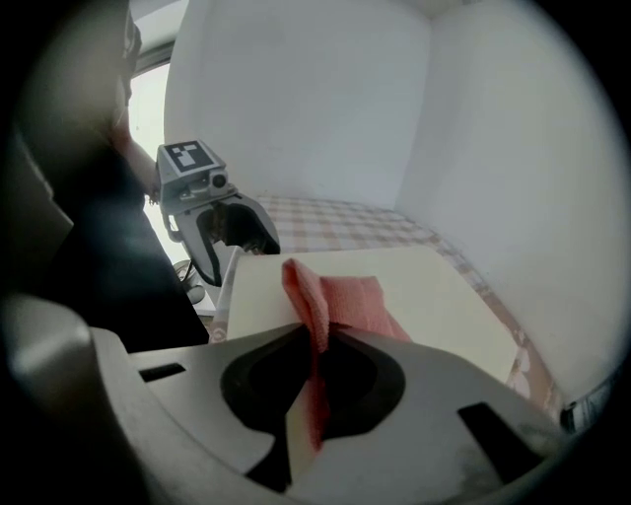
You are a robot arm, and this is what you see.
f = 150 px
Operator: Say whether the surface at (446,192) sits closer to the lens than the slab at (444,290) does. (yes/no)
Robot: No.
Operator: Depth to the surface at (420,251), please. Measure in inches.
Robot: Around 9.4 in.
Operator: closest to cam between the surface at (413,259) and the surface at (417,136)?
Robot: The surface at (413,259).
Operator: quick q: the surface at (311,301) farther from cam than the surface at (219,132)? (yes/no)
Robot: No.
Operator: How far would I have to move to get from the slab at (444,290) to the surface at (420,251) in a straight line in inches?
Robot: Around 3.7 in.
